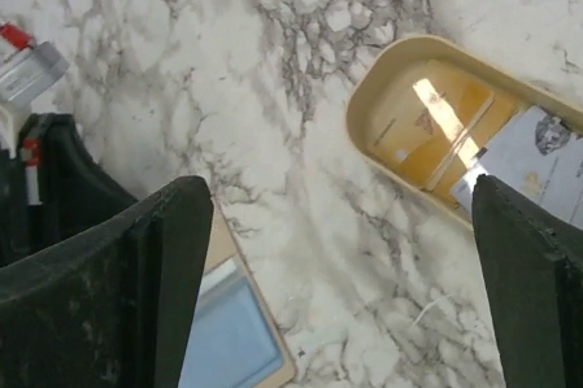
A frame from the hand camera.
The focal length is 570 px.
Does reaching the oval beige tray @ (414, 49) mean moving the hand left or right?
right
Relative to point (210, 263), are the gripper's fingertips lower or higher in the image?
higher
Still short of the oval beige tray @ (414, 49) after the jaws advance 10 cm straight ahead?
yes
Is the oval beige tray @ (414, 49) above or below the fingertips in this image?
above
